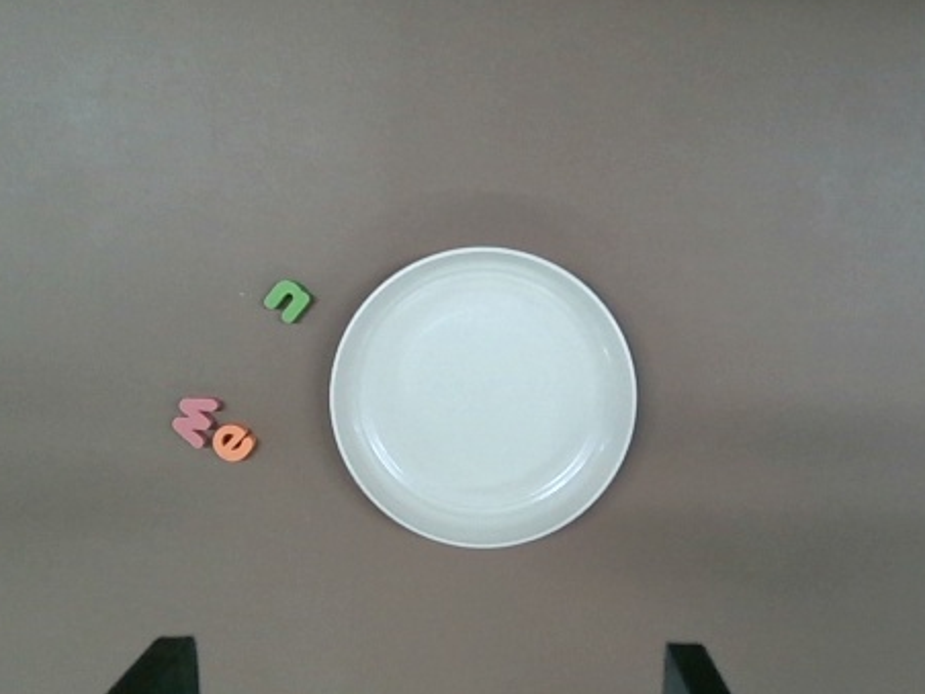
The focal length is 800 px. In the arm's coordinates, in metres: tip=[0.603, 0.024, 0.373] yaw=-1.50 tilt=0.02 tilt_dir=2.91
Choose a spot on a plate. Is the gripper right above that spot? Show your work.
Plate: at (481, 379)
Going straight down, the gripper lands at: (471, 388)
Error right in the image ≈ 0.006 m
Error up in the image ≈ 0.006 m
Image right, in the arm's axes = (cos(yaw), sin(yaw)) = (cos(-1.50), sin(-1.50)) = (0.071, -0.997)
Image up, in the arm's axes = (-sin(yaw), cos(yaw)) = (0.997, 0.071)
Move = error right × image right + error up × image up = 0.006 × (0.071, -0.997) + 0.006 × (0.997, 0.071) = (0.006, -0.006) m
Goal = tip + move = (0.603, 0.024) + (0.006, -0.006) = (0.609, 0.018) m
Distance to move = √(0.006² + (-0.006)²) = 0.008 m
Lined up (within 0.02 m)? 0.008 < 0.02, so yes
